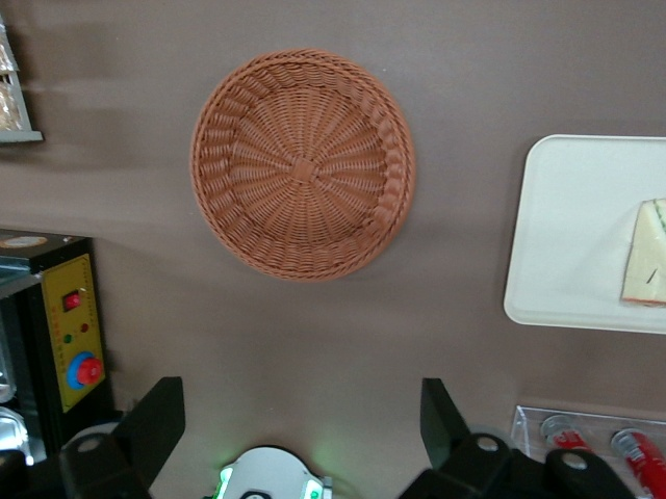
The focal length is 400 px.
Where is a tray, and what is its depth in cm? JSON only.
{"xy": [572, 239], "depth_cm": 54.8}
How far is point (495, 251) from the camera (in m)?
0.567
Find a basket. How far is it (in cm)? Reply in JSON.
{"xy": [303, 167], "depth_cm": 55.7}
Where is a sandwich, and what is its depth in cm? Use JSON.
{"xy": [647, 255], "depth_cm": 54.2}
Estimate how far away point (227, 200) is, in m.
0.571
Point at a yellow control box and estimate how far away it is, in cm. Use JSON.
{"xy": [68, 344], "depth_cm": 60.3}
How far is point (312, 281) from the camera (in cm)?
55.6
